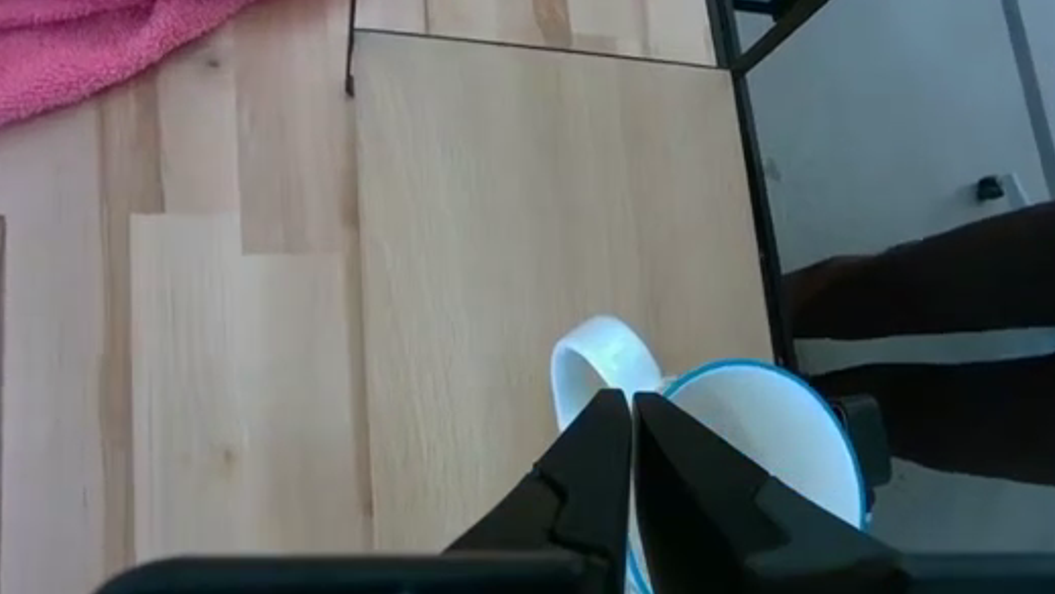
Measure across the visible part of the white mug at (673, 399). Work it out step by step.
Physical size ~ 10.4 cm
Edge pixels: (552, 359), (857, 461)
Apparent size = sqrt((857 - 552)**2 + (461 - 359)**2) = 322 px
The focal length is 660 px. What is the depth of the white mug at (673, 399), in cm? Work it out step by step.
Distance = focal length * physical size / apparent size = 660 * 10.4 / 322 = 21.3 cm
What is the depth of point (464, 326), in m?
0.28
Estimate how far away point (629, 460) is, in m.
0.08
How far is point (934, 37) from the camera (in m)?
1.67
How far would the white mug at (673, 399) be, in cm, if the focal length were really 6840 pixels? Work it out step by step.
Distance = focal length * physical size / apparent size = 6840 * 10.4 / 322 = 220.9 cm
